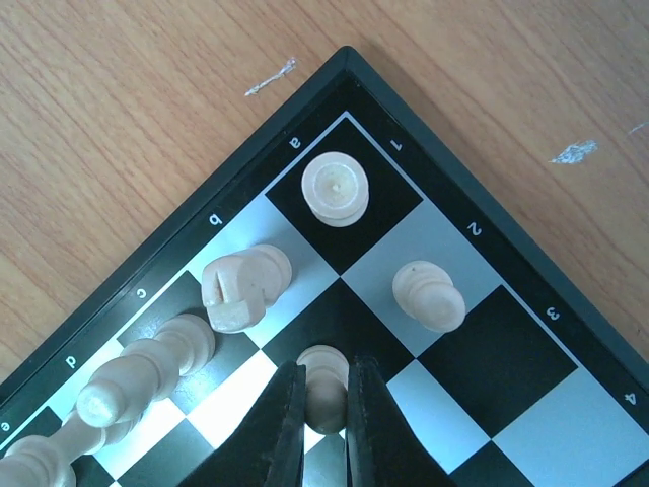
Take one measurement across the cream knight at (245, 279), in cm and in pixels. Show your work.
Physical span ~ 1.5 cm
Opposite edges: (236, 252), (259, 321)
Span in the image = sqrt((259 - 236)**2 + (321 - 252)**2) = 73 px
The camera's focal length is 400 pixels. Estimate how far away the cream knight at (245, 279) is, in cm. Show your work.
Distance = focal length * physical span / span in the image = 400 * 1.5 / 73 = 8.2 cm
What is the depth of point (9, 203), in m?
0.137
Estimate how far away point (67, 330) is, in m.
0.121
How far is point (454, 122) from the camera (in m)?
0.123
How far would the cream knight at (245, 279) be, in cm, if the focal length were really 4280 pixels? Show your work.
Distance = focal length * physical span / span in the image = 4280 * 1.5 / 73 = 87.9 cm
